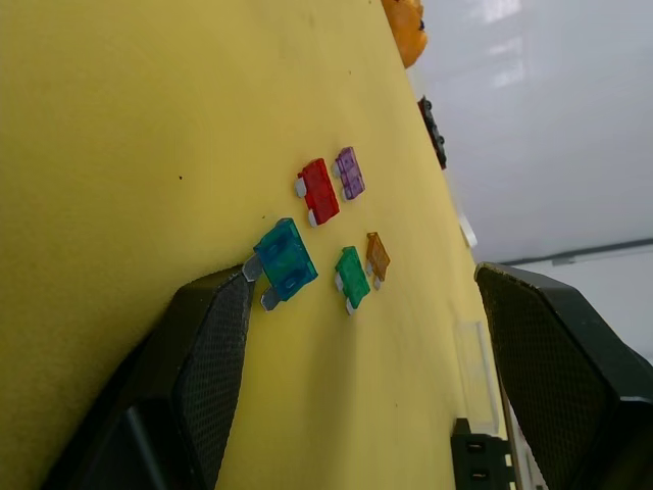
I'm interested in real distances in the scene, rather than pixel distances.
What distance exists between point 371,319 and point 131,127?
12.2cm

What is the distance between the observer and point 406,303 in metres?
0.225

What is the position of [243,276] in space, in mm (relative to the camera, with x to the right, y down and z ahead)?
(-18, 7, 89)

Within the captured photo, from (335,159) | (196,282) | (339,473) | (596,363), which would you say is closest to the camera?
(596,363)

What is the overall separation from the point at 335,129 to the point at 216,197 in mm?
100

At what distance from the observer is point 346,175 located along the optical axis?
0.547 ft

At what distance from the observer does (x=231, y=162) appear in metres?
0.104

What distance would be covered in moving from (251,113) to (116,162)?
5.3cm

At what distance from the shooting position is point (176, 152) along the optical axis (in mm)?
86

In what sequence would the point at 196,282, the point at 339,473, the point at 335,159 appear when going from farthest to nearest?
the point at 335,159
the point at 339,473
the point at 196,282

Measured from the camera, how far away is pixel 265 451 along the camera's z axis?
3.41 inches

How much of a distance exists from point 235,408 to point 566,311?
2.46 inches

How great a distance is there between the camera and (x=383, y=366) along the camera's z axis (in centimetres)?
16.8

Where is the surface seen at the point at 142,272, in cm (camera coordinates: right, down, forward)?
(-3.3, 0.5, 7.2)

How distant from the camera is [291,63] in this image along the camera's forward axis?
15.0cm

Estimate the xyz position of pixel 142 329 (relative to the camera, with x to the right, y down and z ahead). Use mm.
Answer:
(-32, 15, 69)

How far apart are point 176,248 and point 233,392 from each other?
1.19 inches

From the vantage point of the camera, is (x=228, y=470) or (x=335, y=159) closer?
(x=228, y=470)

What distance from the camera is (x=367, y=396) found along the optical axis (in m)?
0.146

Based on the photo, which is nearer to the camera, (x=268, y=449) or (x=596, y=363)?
(x=596, y=363)

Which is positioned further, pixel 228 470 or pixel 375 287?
pixel 375 287

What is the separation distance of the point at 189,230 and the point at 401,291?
0.514 feet

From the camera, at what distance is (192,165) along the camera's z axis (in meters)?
0.090
